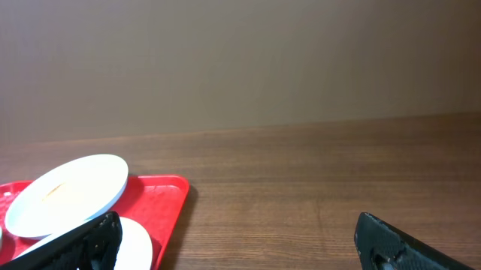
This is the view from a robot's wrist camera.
**Question:** In a right-to-left scan of the image, is the plate seen at (74, 193) met before or after the midpoint?
**Answer:** after

**Question:** With col = 1 - int(2 * x / width), which index would the red tray seen at (149, 203) get, column 1 or column 0?
**Answer:** column 1

**Question:** When adding a border on one side to centre the plate seen at (74, 193), which side is left without a border, right or left?
**Answer:** right

